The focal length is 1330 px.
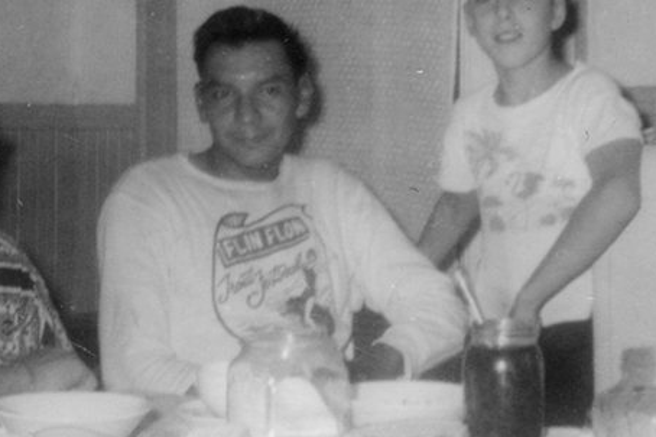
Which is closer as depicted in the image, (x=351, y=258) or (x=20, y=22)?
(x=351, y=258)

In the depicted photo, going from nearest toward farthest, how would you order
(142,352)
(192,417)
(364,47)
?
(192,417), (142,352), (364,47)

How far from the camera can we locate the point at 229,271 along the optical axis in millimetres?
2520

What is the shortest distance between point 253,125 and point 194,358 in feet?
1.49

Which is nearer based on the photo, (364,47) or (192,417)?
(192,417)

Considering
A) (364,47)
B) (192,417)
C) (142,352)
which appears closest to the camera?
(192,417)

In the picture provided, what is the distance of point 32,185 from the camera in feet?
11.4

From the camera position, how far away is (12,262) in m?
2.48

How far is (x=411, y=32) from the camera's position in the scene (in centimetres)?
313

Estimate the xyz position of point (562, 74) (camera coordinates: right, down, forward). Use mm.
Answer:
(477, -293, 2704)

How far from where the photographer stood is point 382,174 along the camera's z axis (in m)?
3.20

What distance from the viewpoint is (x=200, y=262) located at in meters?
2.51

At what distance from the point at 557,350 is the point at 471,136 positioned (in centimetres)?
48

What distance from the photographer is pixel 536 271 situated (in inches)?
102

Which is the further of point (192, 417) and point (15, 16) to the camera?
point (15, 16)

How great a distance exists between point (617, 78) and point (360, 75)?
0.65m

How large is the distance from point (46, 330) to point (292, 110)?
632 mm

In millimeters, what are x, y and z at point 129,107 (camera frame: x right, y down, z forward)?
(-553, -307, 3658)

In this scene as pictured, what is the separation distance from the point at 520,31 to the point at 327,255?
23.2 inches

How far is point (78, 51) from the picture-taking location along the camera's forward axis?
3.64 metres

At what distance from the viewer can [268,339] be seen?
1.47m

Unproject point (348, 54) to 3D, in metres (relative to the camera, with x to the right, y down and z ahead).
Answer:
(0.05, -0.40, 3.24)

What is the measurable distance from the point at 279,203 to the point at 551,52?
0.71 metres
